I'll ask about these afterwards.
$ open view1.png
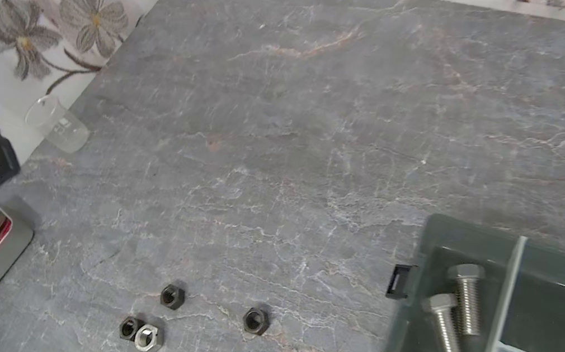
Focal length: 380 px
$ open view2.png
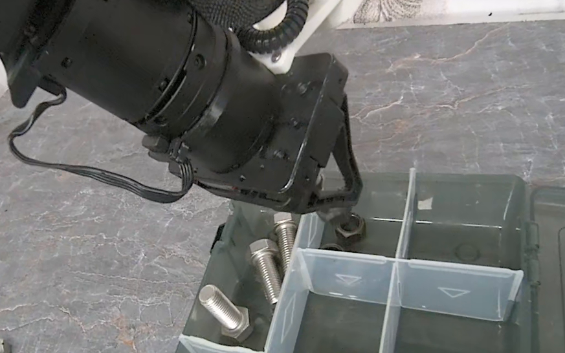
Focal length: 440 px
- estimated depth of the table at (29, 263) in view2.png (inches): 16.9
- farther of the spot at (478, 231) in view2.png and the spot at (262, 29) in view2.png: spot at (478, 231) in view2.png
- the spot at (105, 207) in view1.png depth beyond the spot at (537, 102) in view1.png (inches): 4.7
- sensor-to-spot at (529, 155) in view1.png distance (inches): 12.9
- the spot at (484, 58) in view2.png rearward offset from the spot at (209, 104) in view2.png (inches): 11.0
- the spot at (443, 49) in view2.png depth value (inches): 19.4
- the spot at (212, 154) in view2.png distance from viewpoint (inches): 8.0
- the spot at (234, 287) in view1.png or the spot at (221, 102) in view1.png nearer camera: spot at (234, 287) in view1.png
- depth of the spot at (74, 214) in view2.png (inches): 18.2
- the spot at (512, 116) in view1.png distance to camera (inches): 13.9
